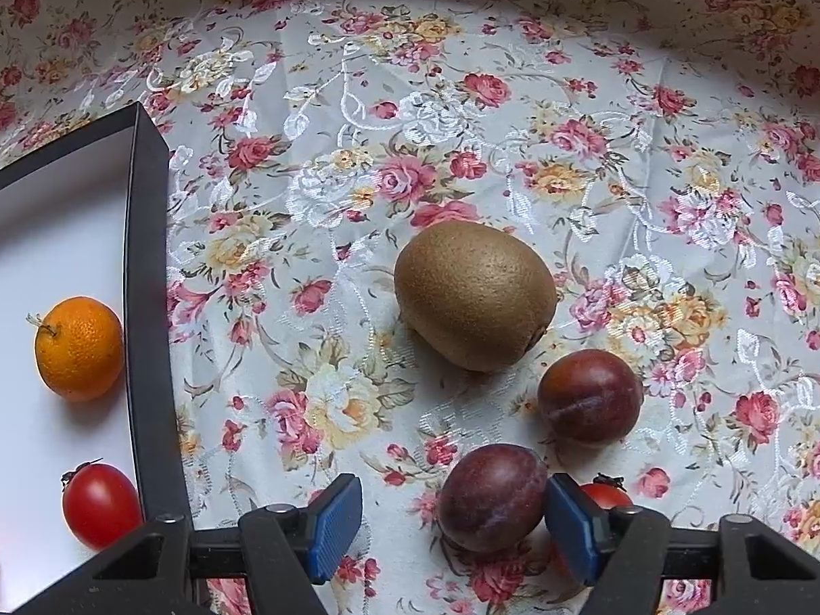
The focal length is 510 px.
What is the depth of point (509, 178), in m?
0.215
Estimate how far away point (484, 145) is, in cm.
22.0
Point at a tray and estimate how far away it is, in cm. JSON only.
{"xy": [68, 220], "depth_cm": 19.6}
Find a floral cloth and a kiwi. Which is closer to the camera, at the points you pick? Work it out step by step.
Floral cloth: pixel (624, 99), depth ≈ 23.5 cm
Kiwi: pixel (474, 291), depth ≈ 15.5 cm
Compare the depths: 15.5 < 23.5
Answer: kiwi
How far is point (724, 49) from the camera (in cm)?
24.7
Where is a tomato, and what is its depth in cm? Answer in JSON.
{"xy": [102, 507], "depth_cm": 14.2}
